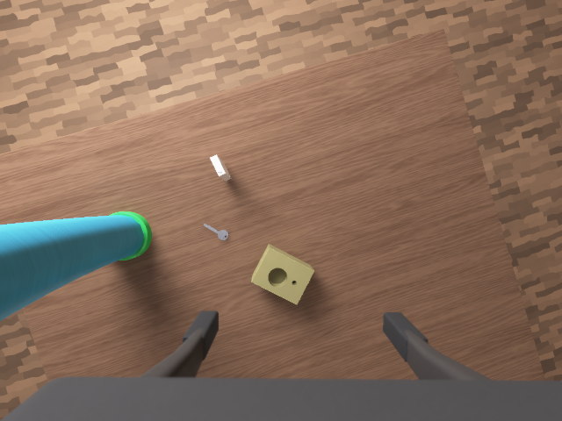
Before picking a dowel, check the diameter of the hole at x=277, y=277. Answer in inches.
Approximately 1.4 inches
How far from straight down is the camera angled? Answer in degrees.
Approximately 4°
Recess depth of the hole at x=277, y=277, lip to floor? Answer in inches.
Approximately 0.8 inches
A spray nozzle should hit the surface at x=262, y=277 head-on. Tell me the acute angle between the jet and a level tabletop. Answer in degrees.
Approximately 90°
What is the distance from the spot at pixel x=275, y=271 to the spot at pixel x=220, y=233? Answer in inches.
Approximately 5.0 inches
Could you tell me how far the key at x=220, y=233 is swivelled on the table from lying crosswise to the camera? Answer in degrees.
Approximately 30°
